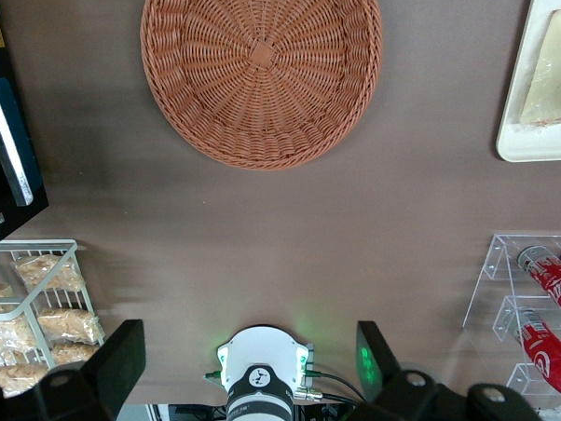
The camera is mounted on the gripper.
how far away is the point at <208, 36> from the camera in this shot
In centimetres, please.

46.8 cm

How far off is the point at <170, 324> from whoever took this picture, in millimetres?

727 mm

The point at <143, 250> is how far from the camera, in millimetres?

642 mm

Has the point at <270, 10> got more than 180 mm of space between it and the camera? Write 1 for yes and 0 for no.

1

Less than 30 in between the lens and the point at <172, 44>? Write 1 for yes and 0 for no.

1

